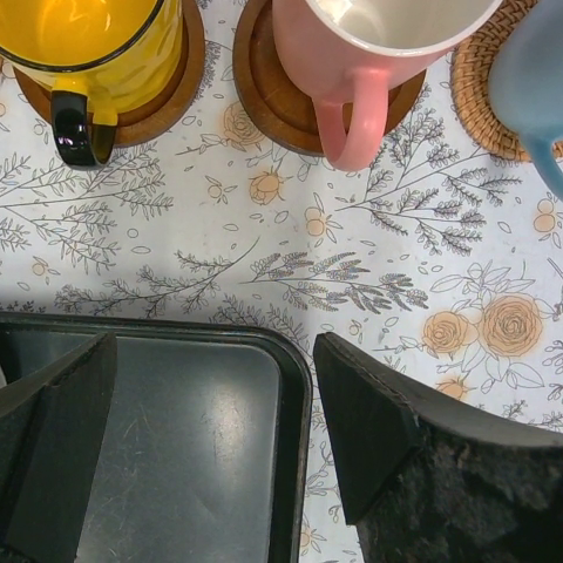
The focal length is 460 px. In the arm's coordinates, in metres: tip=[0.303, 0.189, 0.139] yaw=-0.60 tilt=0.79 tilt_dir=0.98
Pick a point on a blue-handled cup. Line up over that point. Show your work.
Blue-handled cup: pixel (542, 82)
Going straight down, the gripper lands at: (222, 299)
Error right in the image: about 0.151 m
Error up in the image: about 0.107 m
Image right, in the arm's axes = (cos(yaw), sin(yaw)) = (cos(-0.60), sin(-0.60)) = (0.825, -0.565)
Image up, in the arm's axes = (-sin(yaw), cos(yaw)) = (0.565, 0.825)
Move = error right * image right + error up * image up = 0.151 * (0.825, -0.565) + 0.107 * (0.565, 0.825) = (0.185, 0.003) m
Goal = tip + move = (0.303, 0.189) + (0.185, 0.003) = (0.488, 0.192) m
Distance to move = sqrt(0.185^2 + 0.003^2) = 0.185 m
Already lined up (within 0.02 m)? 0.185 >= 0.02, so no
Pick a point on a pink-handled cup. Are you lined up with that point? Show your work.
Pink-handled cup: pixel (341, 53)
Going straight down, the gripper lands at: (222, 299)
Error right in the image: about 0.046 m
Error up in the image: about 0.102 m
Image right, in the arm's axes = (cos(yaw), sin(yaw)) = (cos(-0.60), sin(-0.60)) = (0.825, -0.565)
Image up, in the arm's axes = (-sin(yaw), cos(yaw)) = (0.565, 0.825)
Move = error right * image right + error up * image up = 0.046 * (0.825, -0.565) + 0.102 * (0.565, 0.825) = (0.096, 0.058) m
Goal = tip + move = (0.303, 0.189) + (0.096, 0.058) = (0.399, 0.247) m
Distance to move = sqrt(0.096^2 + 0.058^2) = 0.112 m
Lined up (within 0.02 m)? 0.112 >= 0.02, so no
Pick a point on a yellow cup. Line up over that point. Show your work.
Yellow cup: pixel (67, 41)
Going straight down, the gripper lands at: (222, 299)
Error right in the image: about -0.085 m
Error up in the image: about 0.145 m
Image right, in the arm's axes = (cos(yaw), sin(yaw)) = (cos(-0.60), sin(-0.60)) = (0.825, -0.565)
Image up, in the arm's axes = (-sin(yaw), cos(yaw)) = (0.565, 0.825)
Move = error right * image right + error up * image up = -0.085 * (0.825, -0.565) + 0.145 * (0.565, 0.825) = (0.012, 0.168) m
Goal = tip + move = (0.303, 0.189) + (0.012, 0.168) = (0.315, 0.357) m
Distance to move = sqrt(0.012^2 + 0.168^2) = 0.168 m
Already lined up (within 0.02 m)? 0.168 >= 0.02, so no
